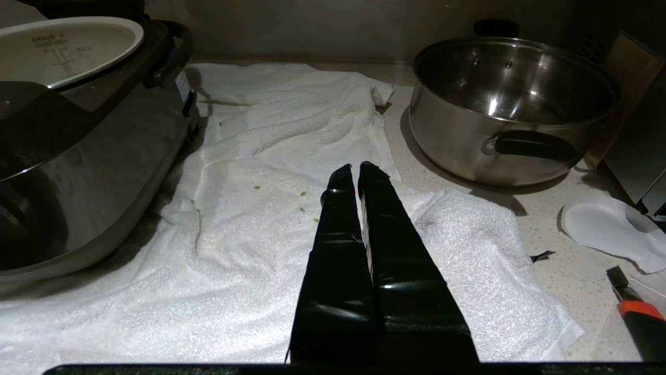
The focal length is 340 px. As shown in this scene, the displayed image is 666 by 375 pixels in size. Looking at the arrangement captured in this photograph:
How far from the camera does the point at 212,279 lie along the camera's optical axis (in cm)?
33.3

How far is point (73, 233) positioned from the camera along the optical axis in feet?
0.949

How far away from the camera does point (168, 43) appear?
38.8 cm

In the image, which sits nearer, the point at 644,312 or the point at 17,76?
the point at 644,312

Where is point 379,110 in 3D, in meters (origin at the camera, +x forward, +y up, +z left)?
(0.558, 0.138, -0.073)

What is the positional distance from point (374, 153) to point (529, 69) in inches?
10.63

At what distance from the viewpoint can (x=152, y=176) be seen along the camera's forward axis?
36.7cm

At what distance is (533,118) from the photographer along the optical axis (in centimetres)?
48.5

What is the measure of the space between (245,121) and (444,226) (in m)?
0.358

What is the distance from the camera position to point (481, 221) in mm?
288

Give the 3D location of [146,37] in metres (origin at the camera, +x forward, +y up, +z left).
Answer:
(0.381, 0.179, 0.217)

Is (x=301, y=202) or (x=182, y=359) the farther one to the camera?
(x=301, y=202)

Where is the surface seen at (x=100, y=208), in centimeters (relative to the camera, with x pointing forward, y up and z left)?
(29.9, -1.3, 21.1)

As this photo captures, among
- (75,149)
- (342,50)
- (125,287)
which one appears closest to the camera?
(75,149)

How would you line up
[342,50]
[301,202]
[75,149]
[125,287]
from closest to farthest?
[75,149] → [125,287] → [301,202] → [342,50]

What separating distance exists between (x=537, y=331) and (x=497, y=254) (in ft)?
0.206

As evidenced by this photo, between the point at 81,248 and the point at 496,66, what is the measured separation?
0.578 m

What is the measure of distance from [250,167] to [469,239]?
0.292 meters

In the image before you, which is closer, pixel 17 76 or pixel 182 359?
pixel 182 359

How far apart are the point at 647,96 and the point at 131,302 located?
58.6 cm

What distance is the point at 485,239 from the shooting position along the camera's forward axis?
28.4cm

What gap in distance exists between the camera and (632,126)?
0.394 meters

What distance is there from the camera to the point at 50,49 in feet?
1.454
